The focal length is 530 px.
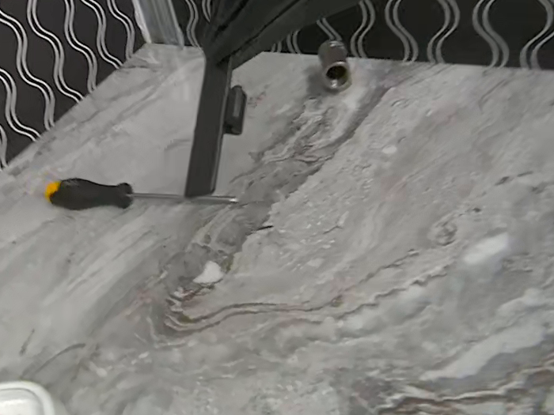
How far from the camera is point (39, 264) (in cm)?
43.0

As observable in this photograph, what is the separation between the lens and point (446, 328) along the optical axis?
1.142 ft

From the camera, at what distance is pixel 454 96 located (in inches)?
20.22

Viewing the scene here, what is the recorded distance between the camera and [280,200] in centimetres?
44.6

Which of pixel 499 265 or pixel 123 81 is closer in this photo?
pixel 499 265

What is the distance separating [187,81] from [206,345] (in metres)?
0.353

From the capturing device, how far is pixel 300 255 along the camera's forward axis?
40.1 centimetres

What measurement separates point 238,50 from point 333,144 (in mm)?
313

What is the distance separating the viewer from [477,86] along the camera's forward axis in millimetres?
519

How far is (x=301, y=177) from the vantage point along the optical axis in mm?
465

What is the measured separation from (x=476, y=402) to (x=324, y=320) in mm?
87

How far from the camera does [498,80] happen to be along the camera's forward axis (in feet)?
1.713

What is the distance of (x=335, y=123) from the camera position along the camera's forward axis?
1.680ft

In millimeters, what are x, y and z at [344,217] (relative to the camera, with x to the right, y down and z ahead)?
(45, 5, 424)

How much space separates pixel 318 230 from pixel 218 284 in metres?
0.084

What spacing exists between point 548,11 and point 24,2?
0.536 m

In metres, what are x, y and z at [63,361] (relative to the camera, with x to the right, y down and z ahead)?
(-0.150, 0.101, 0.355)

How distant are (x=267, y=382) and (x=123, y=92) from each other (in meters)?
0.424

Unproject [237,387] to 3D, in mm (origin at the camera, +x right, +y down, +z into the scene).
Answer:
(-28, 101, 331)
